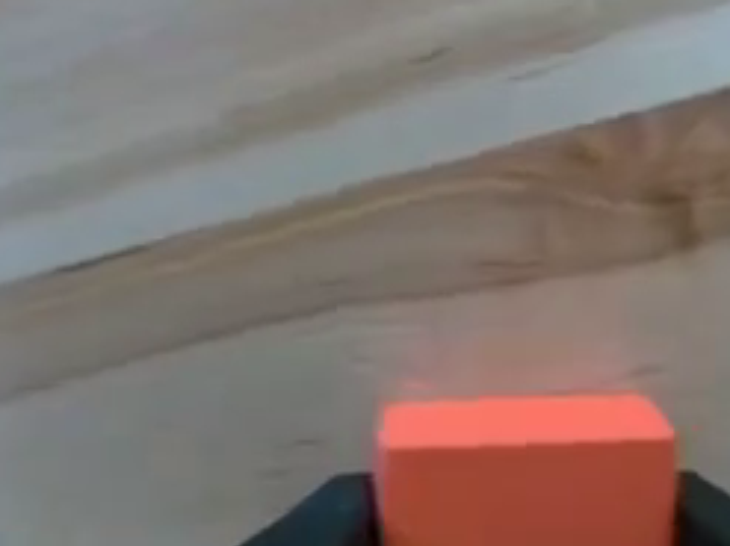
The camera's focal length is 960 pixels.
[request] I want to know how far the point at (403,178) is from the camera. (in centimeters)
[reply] 9.5
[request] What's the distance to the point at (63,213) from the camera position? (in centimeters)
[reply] 9.9
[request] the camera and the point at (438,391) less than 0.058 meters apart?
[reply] No
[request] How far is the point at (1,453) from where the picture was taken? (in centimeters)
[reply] 10.5
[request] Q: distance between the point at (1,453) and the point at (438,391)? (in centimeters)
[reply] 4.8
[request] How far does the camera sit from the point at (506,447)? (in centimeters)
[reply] 8.8
